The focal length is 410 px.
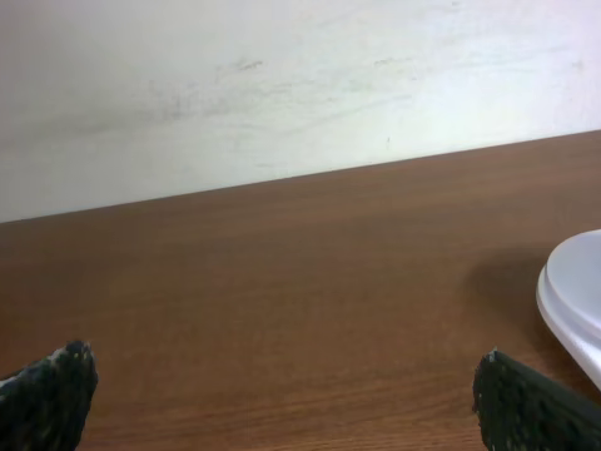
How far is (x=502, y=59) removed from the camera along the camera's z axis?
0.558 metres

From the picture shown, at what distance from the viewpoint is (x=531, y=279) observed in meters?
0.354

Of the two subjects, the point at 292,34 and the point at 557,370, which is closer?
the point at 557,370

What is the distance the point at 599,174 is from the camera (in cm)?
49.3

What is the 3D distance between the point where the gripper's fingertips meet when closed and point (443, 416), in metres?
0.207

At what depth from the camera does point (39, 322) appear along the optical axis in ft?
1.329

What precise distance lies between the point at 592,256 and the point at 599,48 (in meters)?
0.405

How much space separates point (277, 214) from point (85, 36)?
0.347 meters

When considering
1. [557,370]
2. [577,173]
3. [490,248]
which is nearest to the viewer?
[557,370]

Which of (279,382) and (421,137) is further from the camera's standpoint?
(421,137)

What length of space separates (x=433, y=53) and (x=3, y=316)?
24.05 inches

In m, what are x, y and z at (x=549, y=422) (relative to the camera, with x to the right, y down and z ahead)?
(0.043, 0.034, 0.070)

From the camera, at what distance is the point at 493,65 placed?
563 mm

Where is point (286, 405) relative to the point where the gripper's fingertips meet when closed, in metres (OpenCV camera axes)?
(-0.007, 0.091, 0.187)

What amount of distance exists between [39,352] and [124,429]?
145mm

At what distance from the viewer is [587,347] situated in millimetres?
261

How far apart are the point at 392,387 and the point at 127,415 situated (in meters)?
0.193

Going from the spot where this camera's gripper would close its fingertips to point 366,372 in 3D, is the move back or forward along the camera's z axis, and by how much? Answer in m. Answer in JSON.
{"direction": "forward", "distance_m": 0.201}

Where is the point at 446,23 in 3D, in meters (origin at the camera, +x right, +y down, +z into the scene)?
(0.191, -0.266, 0.535)

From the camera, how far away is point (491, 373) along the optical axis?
90 millimetres

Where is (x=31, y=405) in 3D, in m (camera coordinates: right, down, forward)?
(-0.049, 0.033, 0.072)

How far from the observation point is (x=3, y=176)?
2.027 ft

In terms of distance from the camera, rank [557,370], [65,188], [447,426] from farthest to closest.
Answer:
[65,188] > [557,370] > [447,426]

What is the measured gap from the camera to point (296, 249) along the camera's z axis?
1.480ft

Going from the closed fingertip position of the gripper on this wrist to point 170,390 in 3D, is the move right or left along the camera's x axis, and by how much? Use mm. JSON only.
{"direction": "left", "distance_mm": 96}

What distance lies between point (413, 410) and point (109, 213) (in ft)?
1.736

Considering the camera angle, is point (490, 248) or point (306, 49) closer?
point (490, 248)
